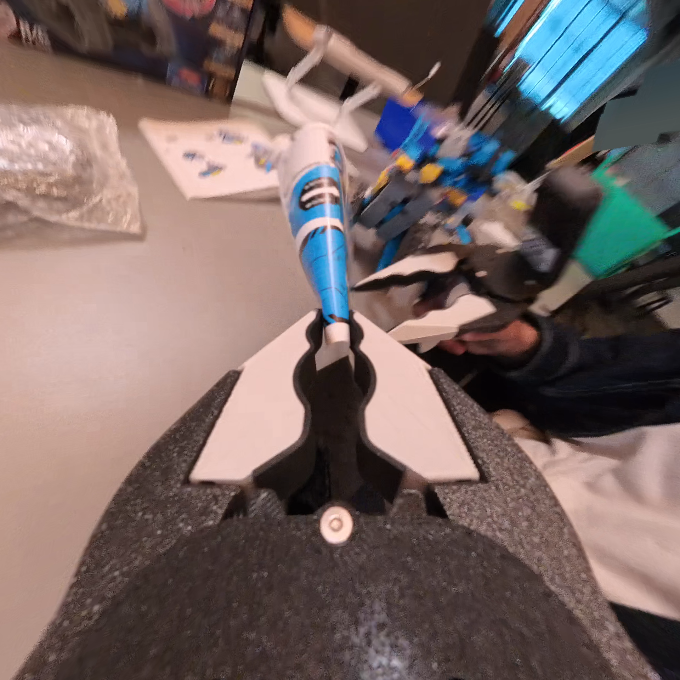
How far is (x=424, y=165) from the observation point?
0.885 feet

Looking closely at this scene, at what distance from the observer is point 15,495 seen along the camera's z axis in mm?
152

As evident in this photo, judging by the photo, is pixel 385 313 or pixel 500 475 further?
pixel 385 313

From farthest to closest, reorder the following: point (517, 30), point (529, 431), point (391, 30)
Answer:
1. point (517, 30)
2. point (391, 30)
3. point (529, 431)

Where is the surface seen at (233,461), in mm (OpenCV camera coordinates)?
(-25, 28, 66)

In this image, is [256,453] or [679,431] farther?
[679,431]

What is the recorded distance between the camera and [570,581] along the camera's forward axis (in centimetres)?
4.8

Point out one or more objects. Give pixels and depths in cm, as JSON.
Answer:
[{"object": "sticker sheet", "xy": [201, 160], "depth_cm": 35.4}, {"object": "counter", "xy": [147, 312], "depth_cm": 23.5}]

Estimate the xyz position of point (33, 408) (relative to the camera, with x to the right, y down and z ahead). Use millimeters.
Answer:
(-185, 41, 172)

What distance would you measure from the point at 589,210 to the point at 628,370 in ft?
0.885

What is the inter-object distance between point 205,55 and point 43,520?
55.4cm

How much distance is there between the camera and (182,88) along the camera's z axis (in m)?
0.423

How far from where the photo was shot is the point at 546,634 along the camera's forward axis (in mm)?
40

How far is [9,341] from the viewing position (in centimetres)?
18.2

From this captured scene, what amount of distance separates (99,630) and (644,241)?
5.703 feet

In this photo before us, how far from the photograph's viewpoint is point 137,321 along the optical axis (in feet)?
0.747

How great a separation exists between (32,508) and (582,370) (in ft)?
1.773

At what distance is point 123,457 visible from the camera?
0.181m
